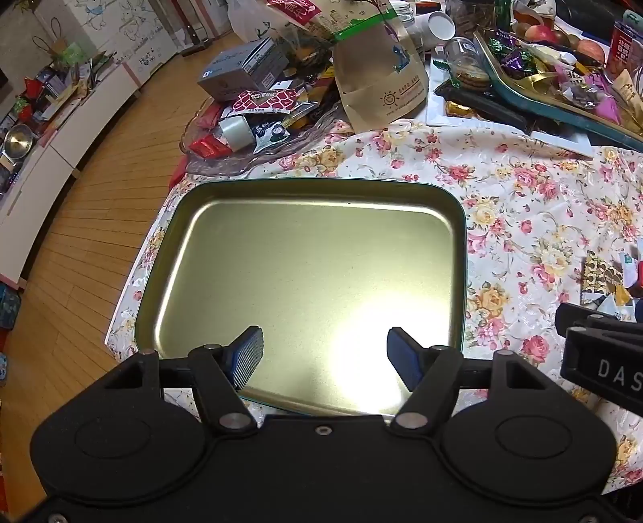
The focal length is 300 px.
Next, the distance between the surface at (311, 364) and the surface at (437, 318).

4.4 in

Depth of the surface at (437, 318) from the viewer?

9.1 in

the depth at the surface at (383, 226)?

10.9 in

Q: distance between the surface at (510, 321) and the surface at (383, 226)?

5.7 in

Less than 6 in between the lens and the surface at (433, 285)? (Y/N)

N

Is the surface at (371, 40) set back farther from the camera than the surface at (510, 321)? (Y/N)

Y

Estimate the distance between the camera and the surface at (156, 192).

35.2 in

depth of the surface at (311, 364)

9.4 in

